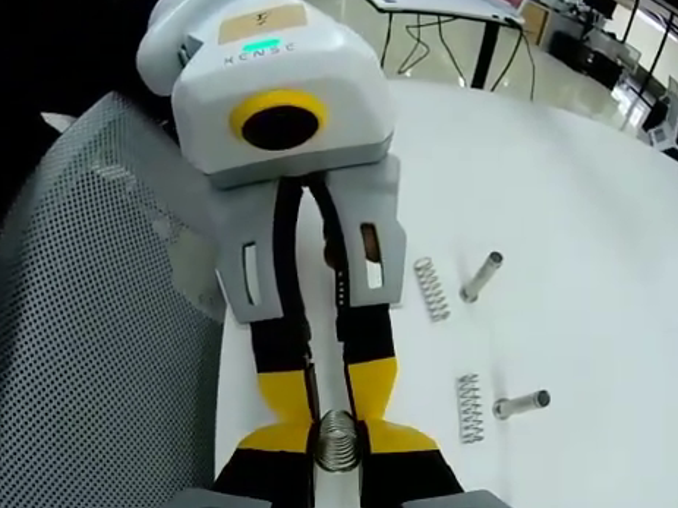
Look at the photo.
- point-to-point distance point (363,300)–point (325,435) (mm): 57
- point (151,144) camera depth (mm): 209
- distance camera to point (76,419) (mm): 117
- range point (170,148) to point (151,144) (mm): 21
- estimated 3D distance, point (169,264) to point (76,419) (mm): 144
- point (169,264) depth (mm): 228
- point (274,259) camera range (mm): 126
- point (170,148) camera range (mm): 228
